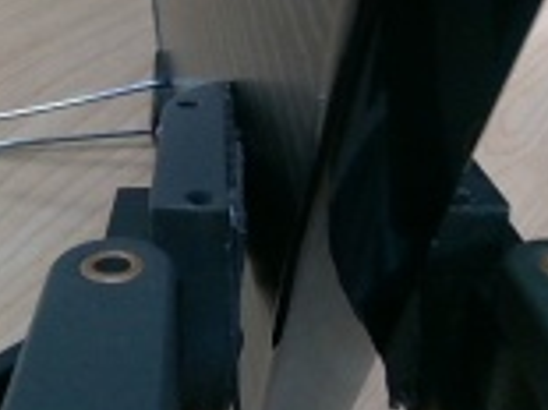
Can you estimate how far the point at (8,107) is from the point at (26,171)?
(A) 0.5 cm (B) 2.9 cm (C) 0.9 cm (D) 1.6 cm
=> (B)
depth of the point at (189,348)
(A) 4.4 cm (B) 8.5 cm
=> (B)
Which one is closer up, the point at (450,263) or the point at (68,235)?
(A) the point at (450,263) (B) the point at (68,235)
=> (A)
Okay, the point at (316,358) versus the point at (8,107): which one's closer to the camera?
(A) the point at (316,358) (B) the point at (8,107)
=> (A)
